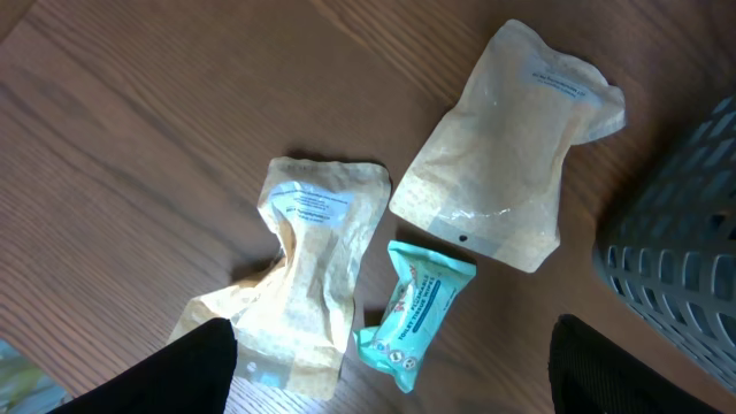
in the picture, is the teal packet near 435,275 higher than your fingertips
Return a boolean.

true

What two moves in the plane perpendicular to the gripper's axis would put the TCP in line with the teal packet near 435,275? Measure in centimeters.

right 5.7 cm and down 12.5 cm

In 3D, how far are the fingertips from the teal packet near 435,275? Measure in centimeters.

approx. 24.0 cm

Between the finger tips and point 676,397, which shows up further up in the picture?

the finger tips

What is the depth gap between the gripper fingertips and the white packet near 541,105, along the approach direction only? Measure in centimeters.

approx. 25.6 cm

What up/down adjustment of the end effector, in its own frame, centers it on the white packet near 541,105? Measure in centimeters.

up 1.0 cm

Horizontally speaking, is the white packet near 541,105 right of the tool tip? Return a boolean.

true

